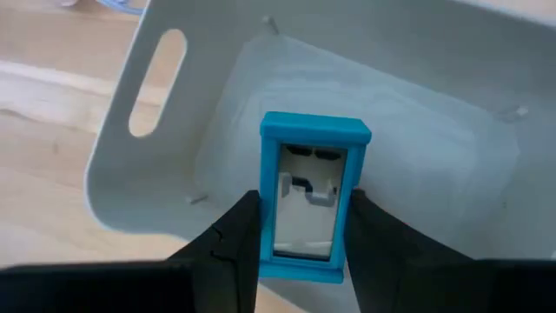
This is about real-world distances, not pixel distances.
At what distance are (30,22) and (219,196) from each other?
23.5 cm

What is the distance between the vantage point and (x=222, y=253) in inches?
2.38

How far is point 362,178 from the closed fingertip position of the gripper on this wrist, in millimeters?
78

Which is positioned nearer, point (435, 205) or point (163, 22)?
point (163, 22)

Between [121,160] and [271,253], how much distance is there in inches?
3.64

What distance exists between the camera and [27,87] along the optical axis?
249mm

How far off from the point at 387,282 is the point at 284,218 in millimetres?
44

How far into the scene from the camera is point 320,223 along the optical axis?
10.2 centimetres

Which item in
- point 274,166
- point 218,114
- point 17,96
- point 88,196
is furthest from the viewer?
point 17,96

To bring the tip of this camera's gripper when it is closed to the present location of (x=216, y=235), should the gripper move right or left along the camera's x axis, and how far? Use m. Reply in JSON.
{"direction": "left", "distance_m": 0.025}

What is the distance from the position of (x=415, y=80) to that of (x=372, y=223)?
124 mm

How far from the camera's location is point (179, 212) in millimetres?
177

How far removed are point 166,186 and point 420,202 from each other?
0.155 meters

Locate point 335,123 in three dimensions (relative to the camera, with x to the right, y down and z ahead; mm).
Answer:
(19, -10, 93)

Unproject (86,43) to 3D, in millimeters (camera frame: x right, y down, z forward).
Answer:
(-158, -92, 232)

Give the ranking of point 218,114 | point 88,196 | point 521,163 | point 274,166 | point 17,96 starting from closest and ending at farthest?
point 274,166 → point 88,196 → point 521,163 → point 218,114 → point 17,96

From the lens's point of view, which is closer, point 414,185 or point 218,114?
point 414,185

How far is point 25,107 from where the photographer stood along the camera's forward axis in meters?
0.250

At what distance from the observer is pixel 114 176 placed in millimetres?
140

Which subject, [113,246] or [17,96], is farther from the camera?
[17,96]

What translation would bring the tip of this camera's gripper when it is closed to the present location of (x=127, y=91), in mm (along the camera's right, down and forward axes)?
(-79, -47, 20)

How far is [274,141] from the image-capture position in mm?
91

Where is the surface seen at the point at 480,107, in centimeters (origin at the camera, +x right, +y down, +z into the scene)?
(11.6, -2.7, 15.9)

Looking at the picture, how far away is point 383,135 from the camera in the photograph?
0.172 meters

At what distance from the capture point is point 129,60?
12.4 centimetres

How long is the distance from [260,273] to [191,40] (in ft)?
0.397

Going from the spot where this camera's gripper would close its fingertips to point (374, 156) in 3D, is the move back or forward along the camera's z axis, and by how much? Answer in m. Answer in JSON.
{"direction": "forward", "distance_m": 0.064}
